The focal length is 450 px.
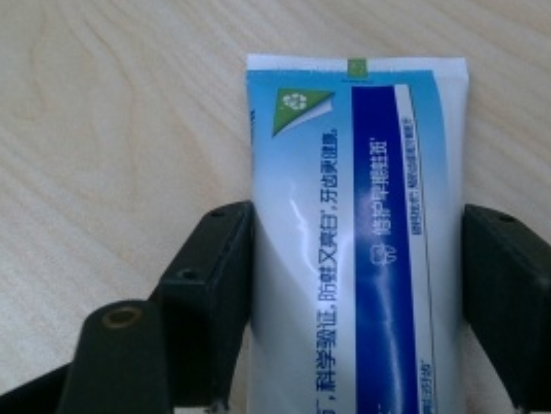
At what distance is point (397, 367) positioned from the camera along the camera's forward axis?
8.8 centimetres

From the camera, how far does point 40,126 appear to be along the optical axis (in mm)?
127

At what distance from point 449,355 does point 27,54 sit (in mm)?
136

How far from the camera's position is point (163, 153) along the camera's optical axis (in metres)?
0.122

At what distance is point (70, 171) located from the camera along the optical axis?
0.402ft

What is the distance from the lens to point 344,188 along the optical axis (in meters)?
0.099

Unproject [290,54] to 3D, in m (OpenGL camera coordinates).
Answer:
(0.005, 0.044, -0.128)

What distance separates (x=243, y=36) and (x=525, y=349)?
10.7 cm

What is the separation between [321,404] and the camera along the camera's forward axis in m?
0.088

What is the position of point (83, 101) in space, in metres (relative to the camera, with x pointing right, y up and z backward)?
(-0.053, 0.029, -0.128)

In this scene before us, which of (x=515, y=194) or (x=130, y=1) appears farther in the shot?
(x=130, y=1)

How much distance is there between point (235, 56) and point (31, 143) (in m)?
0.060

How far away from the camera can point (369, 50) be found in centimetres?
12.6

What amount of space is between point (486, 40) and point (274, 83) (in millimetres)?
64

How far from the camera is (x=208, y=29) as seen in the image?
5.20 inches

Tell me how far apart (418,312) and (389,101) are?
0.051 m

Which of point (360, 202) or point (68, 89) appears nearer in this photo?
point (360, 202)

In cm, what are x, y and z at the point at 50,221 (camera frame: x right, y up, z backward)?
(-5.7, -0.4, -11.9)

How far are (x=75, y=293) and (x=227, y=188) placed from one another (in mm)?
45

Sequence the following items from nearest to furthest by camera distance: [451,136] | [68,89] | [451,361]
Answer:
[451,361], [451,136], [68,89]

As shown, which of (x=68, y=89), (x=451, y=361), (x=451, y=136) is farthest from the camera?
(x=68, y=89)

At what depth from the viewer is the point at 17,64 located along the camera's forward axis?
133 mm

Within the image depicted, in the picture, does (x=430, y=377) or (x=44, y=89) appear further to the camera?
(x=44, y=89)
